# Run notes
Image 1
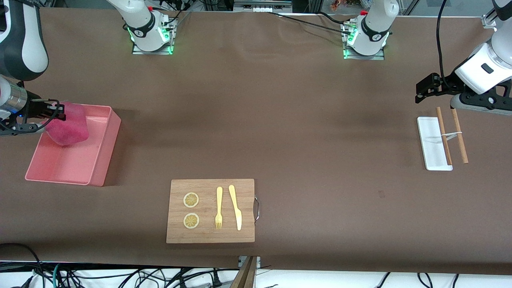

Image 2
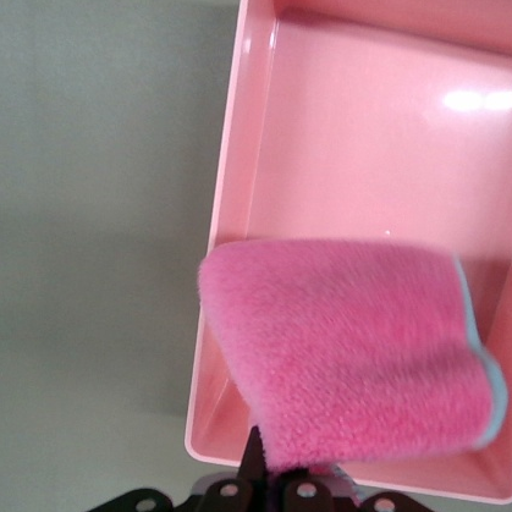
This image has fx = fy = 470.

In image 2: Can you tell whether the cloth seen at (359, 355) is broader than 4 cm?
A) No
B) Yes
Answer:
B
